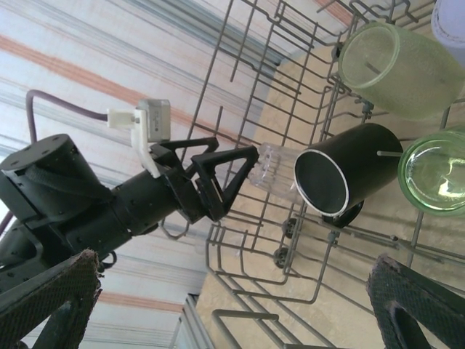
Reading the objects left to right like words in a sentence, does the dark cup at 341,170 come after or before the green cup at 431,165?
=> before
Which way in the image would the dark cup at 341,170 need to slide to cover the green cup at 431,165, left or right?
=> right
